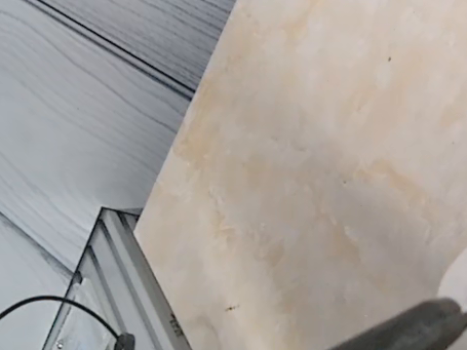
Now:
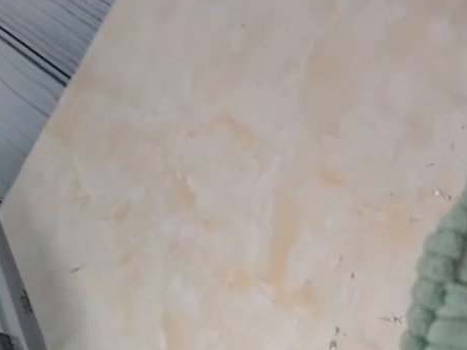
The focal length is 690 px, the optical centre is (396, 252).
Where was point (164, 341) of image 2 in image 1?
out of view
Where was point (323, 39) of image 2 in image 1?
out of view
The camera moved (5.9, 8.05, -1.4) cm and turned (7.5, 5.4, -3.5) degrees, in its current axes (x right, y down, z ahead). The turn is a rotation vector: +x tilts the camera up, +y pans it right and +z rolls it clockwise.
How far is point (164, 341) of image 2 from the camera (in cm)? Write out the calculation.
In image 1: out of view, so can't triangulate
Estimated depth ≈ 38.9 cm
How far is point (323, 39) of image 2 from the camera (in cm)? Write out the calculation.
In image 1: out of view, so can't triangulate
Estimated depth ≈ 38.0 cm
